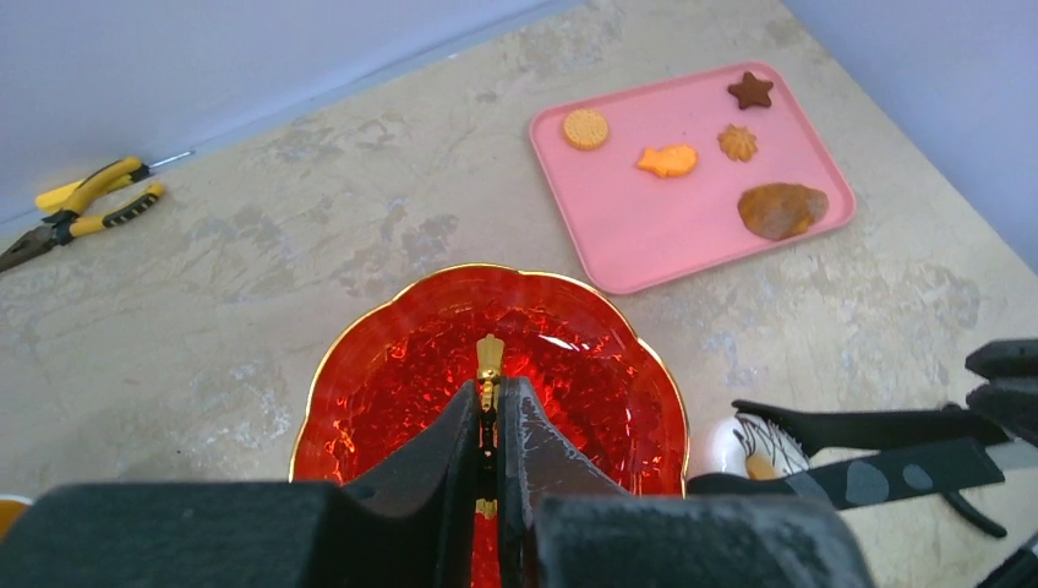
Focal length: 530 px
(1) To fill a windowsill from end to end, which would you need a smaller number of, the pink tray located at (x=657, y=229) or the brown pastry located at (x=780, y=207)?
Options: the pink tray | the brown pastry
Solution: the pink tray
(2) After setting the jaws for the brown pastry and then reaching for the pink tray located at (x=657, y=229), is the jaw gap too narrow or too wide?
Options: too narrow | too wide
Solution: too narrow
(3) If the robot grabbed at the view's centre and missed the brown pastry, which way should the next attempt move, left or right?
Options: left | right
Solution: right
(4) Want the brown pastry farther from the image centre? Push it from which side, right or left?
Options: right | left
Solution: left
